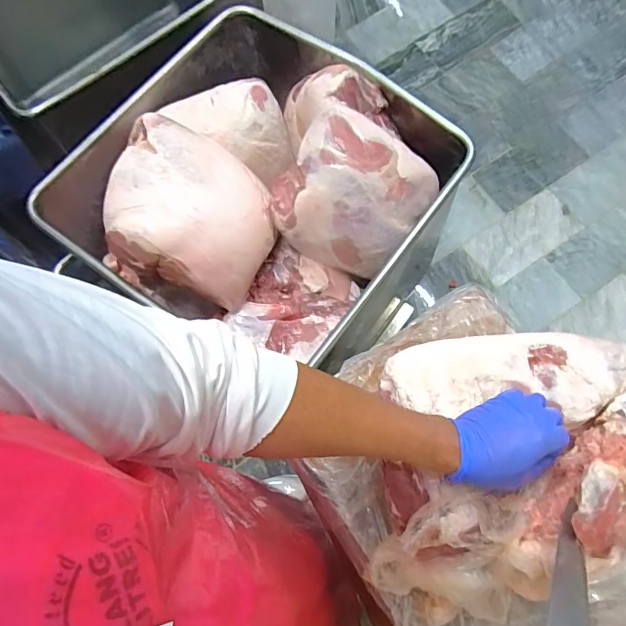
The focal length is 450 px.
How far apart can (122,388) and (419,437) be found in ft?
0.835

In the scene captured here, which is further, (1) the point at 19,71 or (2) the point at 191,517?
(1) the point at 19,71

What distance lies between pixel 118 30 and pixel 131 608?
6.041 feet

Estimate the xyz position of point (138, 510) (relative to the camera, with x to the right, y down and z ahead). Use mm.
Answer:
(-85, 99, 212)

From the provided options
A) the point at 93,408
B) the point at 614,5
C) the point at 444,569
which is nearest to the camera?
the point at 93,408

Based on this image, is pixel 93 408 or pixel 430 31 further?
pixel 430 31

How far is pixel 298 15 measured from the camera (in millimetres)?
1606

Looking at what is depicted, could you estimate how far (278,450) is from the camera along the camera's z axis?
0.365 metres

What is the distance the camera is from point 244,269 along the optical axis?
2.961 feet

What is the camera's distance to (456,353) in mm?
536

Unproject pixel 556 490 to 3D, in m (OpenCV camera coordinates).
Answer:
(0.278, 0.204, 0.462)

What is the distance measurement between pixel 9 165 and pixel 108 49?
0.646 metres

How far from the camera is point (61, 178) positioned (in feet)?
3.236

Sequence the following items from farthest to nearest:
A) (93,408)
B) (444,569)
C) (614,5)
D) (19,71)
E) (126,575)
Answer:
(614,5), (19,71), (444,569), (93,408), (126,575)

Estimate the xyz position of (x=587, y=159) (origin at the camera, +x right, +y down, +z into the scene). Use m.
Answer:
(0.966, -0.510, 1.613)

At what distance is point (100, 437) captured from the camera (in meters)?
0.251

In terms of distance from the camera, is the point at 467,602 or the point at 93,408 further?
the point at 467,602

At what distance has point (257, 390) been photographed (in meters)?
0.335

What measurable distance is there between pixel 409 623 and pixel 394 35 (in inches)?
78.54

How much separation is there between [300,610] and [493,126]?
1.722 meters

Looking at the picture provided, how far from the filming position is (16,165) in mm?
1200

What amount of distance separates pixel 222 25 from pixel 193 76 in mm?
122

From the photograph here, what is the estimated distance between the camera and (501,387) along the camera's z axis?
0.502m
